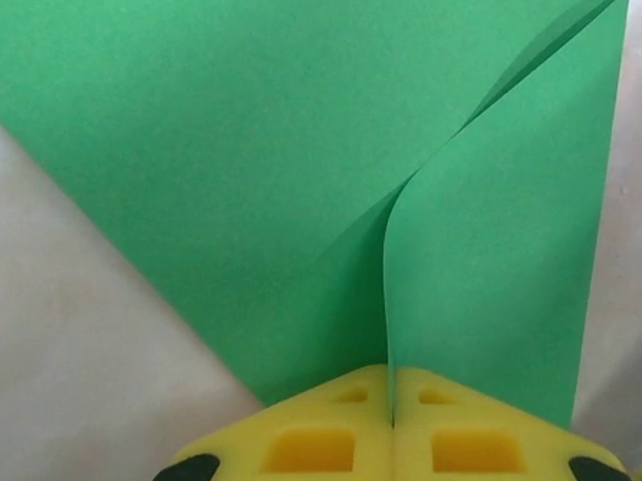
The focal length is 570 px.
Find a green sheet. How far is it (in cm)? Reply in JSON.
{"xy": [253, 45], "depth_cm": 8.1}
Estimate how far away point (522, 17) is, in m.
0.101
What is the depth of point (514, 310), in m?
0.104
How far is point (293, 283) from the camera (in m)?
0.086
